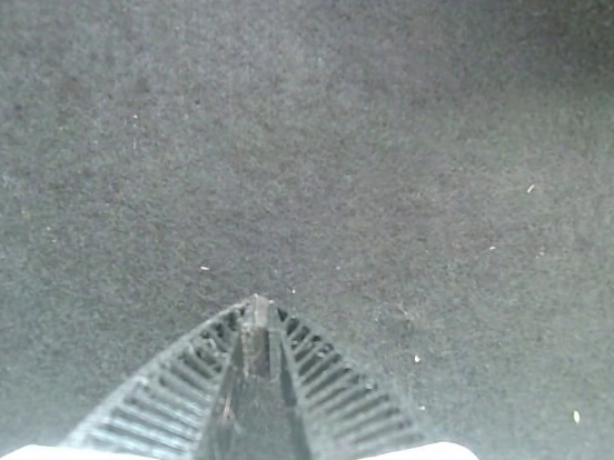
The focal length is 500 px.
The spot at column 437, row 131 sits fifteen centimetres from the camera.
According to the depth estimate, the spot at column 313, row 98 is fifteen centimetres from the camera.
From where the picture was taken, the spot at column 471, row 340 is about fourteen centimetres away.
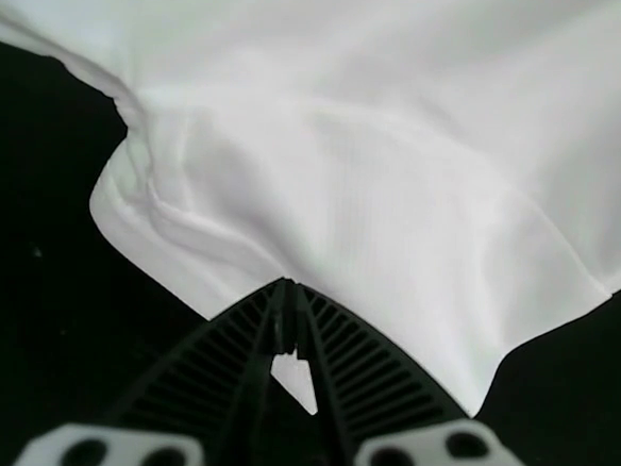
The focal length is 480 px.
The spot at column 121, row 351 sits nineteen centimetres from the camera.
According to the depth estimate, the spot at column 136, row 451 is seven centimetres from the camera.
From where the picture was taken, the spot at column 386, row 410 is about nine centimetres away.
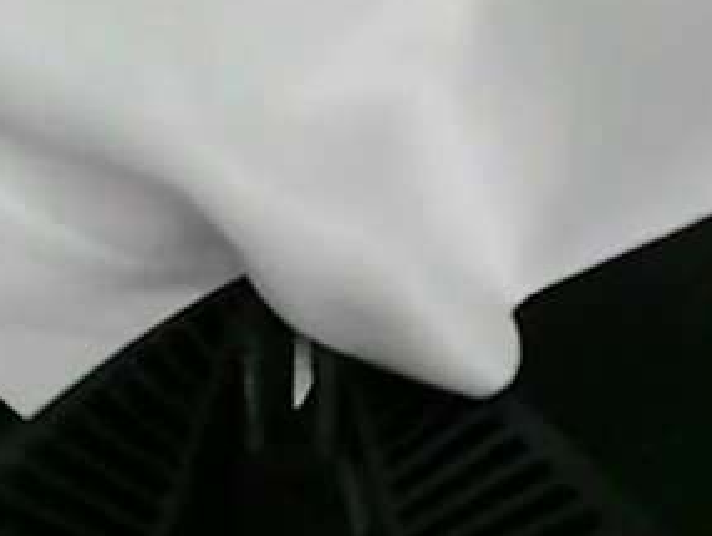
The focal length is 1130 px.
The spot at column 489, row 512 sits ten centimetres from the camera.
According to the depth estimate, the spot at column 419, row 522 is ten centimetres from the camera.
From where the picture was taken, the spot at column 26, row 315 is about fourteen centimetres away.
